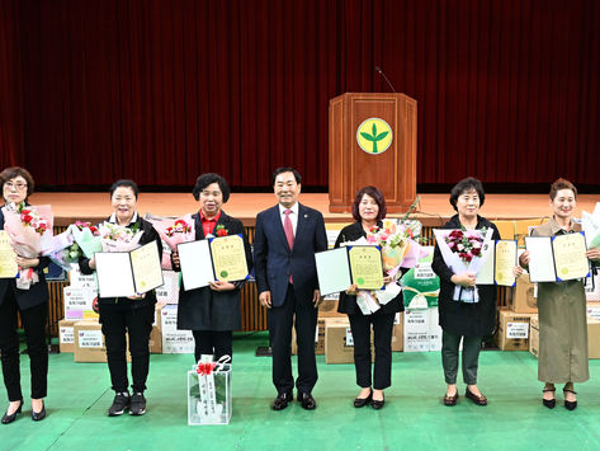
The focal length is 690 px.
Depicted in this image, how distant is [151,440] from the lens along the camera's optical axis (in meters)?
3.43

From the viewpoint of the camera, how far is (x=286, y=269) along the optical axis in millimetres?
3677

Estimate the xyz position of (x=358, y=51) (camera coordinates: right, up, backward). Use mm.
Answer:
(837, 2476, -9829)

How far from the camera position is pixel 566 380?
370 centimetres

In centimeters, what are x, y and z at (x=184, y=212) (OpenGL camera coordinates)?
(-108, 12, -650)

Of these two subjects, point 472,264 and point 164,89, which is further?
point 164,89

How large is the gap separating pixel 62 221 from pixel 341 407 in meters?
3.02

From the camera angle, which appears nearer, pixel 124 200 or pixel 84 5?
pixel 124 200

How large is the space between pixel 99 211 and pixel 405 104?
2.87 metres

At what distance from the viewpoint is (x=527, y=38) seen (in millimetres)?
9805

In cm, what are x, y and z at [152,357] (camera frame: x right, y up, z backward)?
(-106, -95, -497)

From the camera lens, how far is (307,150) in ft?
33.1

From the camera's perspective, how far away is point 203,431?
11.6ft

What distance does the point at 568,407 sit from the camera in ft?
12.2

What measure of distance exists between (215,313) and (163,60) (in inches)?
275

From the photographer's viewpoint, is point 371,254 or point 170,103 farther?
point 170,103

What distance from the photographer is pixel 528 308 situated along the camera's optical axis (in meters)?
5.06

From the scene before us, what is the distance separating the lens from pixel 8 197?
11.8 feet

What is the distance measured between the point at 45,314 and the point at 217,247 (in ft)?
3.27

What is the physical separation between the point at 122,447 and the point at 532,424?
2.09 m

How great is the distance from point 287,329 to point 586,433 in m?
1.64
